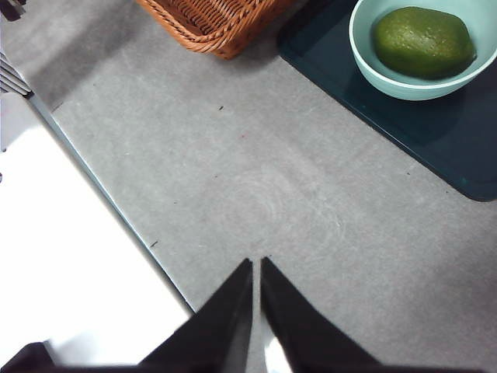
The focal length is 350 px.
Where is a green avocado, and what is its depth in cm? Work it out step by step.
Position in the image: (422, 43)
Edge pixels: (373, 34), (475, 52)
Span in pixels = sqrt((475 - 373)^2 + (52 - 34)^2) = 104 px
Physical span: about 8.5 cm
Depth = focal length * physical span / span in pixels = 350 * 8.5 / 104 = 28.6 cm
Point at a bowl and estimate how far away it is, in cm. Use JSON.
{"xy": [477, 13], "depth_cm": 29.7}
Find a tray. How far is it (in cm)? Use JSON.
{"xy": [447, 132], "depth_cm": 31.4}
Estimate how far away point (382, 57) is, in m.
0.32
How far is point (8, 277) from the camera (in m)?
0.38
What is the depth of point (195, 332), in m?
0.08
